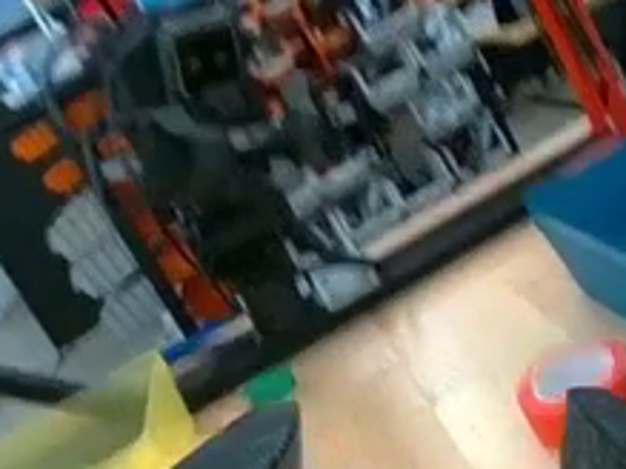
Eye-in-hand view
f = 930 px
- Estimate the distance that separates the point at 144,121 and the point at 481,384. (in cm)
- Around 25.6 centimeters, point to point.
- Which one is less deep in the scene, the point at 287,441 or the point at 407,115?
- Should be the point at 287,441.
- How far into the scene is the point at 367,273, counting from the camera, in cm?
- Approximately 78.3 centimeters.
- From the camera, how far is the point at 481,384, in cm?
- Looks like 54.9 centimeters.
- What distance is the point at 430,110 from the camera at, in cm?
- 254.7 centimeters from the camera.
